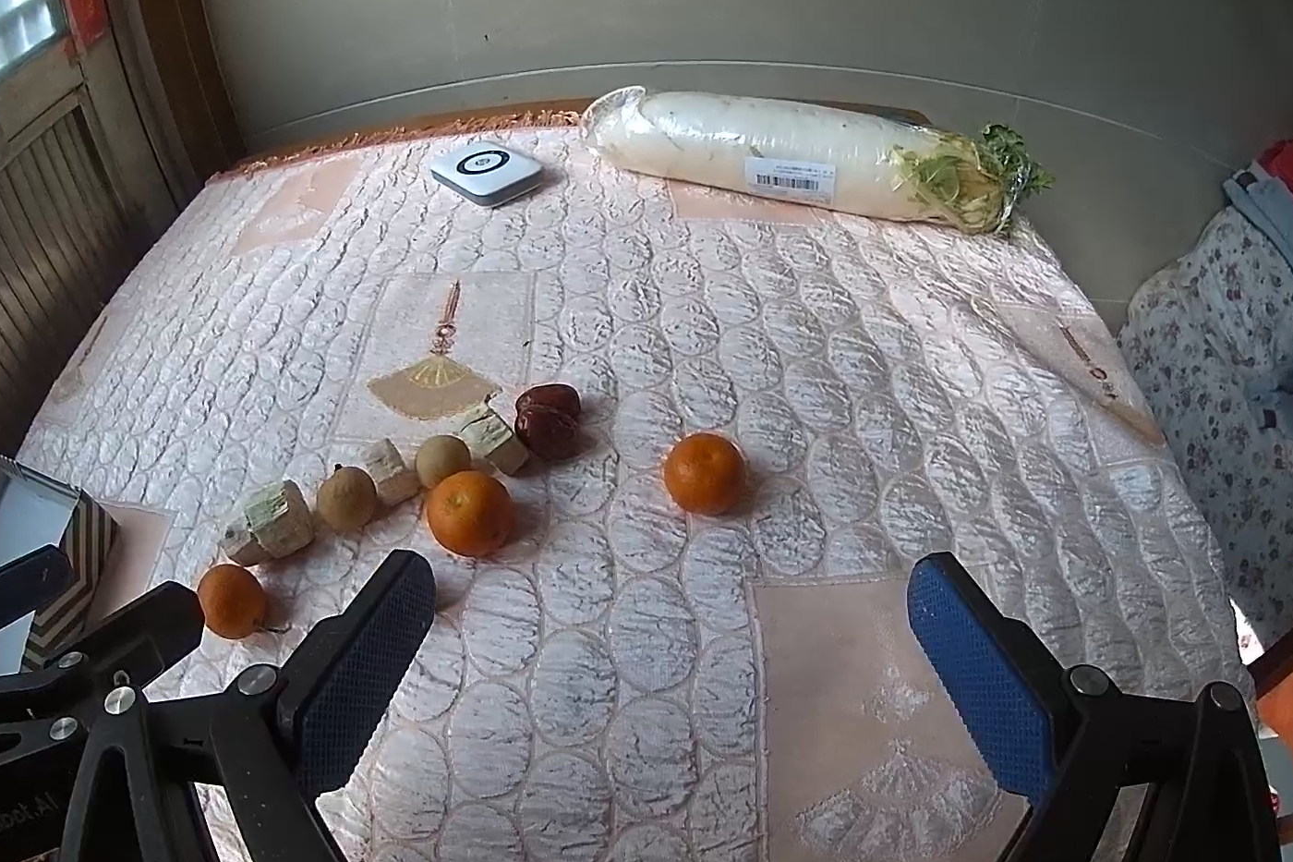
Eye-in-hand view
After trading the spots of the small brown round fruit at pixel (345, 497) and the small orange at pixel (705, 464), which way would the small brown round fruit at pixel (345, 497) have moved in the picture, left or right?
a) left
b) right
b
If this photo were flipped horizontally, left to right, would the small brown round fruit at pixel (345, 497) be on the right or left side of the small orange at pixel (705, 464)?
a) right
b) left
a
